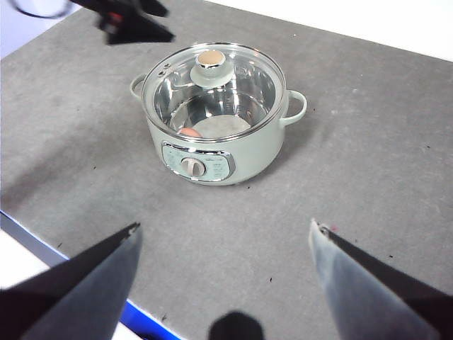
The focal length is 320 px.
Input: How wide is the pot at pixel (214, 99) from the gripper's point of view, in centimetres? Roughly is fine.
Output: Something like 25 centimetres.
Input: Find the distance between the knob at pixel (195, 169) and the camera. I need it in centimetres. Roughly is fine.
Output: Somewhere near 50 centimetres.
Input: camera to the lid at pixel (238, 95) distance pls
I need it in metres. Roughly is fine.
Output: Close to 0.61 metres.
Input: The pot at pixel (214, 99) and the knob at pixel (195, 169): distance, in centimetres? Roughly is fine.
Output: Looks like 19 centimetres.
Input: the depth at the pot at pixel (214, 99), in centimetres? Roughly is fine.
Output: Close to 63 centimetres.
